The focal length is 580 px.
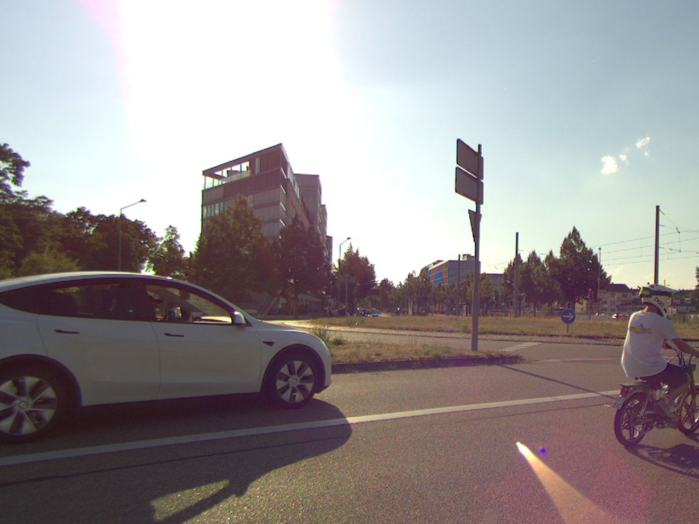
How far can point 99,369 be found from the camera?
20.4 ft

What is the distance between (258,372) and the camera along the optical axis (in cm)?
729

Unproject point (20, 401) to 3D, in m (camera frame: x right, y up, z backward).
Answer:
(-3.03, -1.26, -5.82)

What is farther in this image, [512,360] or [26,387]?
[512,360]

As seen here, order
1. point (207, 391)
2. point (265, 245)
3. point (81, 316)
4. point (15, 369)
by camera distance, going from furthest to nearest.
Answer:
point (265, 245)
point (207, 391)
point (81, 316)
point (15, 369)

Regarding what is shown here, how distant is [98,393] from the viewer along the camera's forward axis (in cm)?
626

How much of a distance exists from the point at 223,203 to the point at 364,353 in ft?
190

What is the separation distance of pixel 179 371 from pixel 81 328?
3.51ft

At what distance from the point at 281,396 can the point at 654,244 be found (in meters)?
39.8

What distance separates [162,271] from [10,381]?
5575 cm

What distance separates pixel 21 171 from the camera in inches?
2332

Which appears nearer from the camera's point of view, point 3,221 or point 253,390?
point 253,390

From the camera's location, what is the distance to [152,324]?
6631mm

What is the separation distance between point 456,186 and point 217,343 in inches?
314

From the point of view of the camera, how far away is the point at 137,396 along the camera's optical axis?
6.45 metres

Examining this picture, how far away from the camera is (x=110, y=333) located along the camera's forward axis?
6385mm

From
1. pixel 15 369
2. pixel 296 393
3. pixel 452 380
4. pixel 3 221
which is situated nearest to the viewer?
pixel 15 369

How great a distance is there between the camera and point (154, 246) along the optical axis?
196 ft

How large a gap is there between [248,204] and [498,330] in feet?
167

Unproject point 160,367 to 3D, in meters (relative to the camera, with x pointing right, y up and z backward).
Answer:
(-2.03, -1.11, -6.59)

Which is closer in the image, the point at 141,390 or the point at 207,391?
the point at 141,390

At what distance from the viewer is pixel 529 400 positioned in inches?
314

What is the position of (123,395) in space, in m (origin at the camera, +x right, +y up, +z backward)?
(-2.34, -1.35, -6.39)
